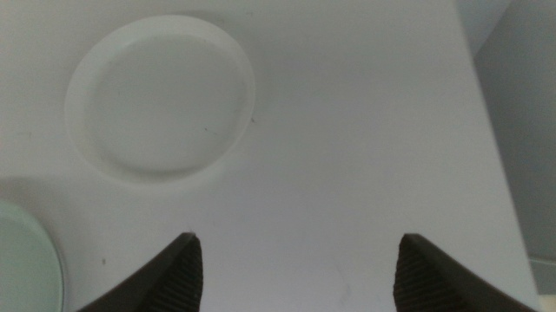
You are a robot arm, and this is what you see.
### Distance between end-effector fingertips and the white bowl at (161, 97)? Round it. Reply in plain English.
Close to 33 centimetres.

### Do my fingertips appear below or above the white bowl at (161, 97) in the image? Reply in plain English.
In the image, the fingertips are below the white bowl at (161, 97).

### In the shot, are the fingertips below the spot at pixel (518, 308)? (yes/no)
No.

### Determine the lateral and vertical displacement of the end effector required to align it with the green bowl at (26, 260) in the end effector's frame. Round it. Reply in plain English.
Adjust 24 centimetres to the left and 15 centimetres down.

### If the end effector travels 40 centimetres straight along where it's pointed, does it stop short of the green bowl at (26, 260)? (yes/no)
no

